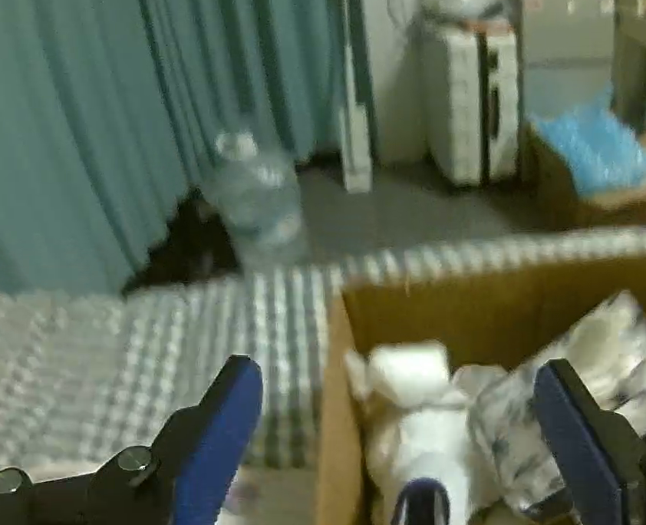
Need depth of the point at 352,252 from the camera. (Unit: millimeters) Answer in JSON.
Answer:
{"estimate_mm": 1628}
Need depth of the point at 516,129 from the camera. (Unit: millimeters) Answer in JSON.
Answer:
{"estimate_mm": 1582}
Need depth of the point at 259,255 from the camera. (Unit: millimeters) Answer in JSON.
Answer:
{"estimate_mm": 1562}
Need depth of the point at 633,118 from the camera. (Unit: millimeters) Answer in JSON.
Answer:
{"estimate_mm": 1682}
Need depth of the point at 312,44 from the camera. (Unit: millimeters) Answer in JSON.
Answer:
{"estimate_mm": 1854}
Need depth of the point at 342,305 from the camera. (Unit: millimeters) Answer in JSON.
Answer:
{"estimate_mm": 276}
